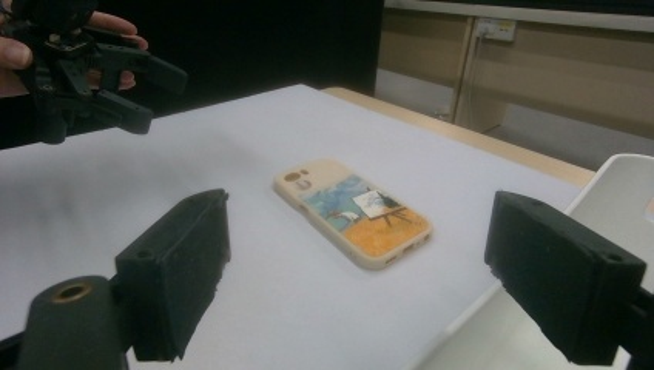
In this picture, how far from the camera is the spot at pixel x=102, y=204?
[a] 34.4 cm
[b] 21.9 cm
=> a
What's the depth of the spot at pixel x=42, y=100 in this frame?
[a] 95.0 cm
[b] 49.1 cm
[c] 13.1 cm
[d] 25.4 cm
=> d
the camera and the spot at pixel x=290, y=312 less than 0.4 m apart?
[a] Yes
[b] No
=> a
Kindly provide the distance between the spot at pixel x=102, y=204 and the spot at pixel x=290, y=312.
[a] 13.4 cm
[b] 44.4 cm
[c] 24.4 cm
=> c
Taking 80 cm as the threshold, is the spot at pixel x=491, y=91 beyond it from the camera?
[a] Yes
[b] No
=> a
